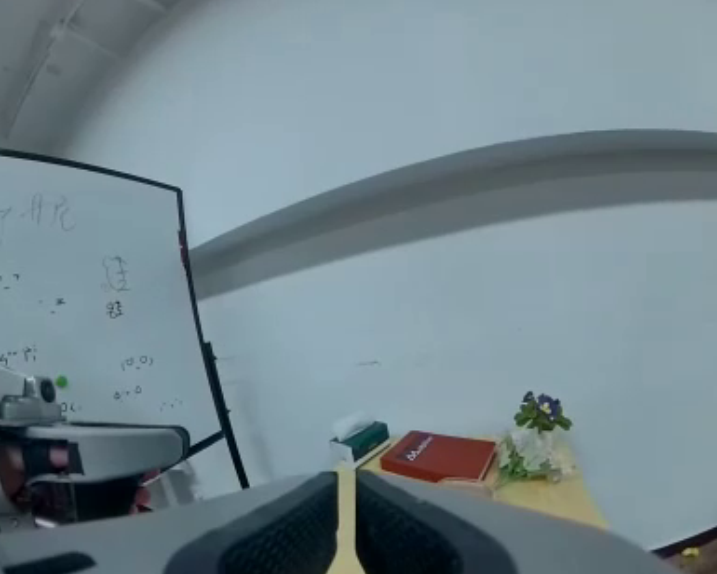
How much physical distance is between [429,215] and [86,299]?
0.935 m

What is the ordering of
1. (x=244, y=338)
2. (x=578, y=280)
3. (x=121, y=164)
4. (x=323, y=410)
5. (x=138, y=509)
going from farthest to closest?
(x=121, y=164), (x=244, y=338), (x=323, y=410), (x=578, y=280), (x=138, y=509)

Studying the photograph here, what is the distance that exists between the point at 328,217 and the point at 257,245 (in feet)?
0.936

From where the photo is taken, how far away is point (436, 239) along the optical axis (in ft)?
2.572

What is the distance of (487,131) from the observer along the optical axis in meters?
0.606

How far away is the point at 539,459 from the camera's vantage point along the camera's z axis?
1.478ft

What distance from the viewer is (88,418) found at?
443 millimetres

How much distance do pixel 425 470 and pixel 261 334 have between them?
70.6 cm

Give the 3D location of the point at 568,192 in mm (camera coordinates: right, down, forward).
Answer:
(573, -275, 673)

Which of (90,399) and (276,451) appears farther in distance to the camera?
(276,451)

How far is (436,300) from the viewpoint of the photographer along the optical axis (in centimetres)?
77.9

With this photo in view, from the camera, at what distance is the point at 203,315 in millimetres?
1059

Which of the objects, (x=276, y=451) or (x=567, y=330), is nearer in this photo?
(x=567, y=330)

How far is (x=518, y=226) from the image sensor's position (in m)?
0.716

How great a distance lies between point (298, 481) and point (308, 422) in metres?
0.919

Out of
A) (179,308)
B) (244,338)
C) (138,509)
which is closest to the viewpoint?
(138,509)

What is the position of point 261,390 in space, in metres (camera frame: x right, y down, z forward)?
(-0.364, 0.381, 0.959)

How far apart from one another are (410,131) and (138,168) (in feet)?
3.752

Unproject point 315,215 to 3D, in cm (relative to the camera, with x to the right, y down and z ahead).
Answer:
(-13.2, -22.7, 87.5)

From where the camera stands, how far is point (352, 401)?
0.846 meters

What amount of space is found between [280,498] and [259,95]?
1.063 meters

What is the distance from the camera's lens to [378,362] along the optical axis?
2.707 ft

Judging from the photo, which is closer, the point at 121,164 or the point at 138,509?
the point at 138,509
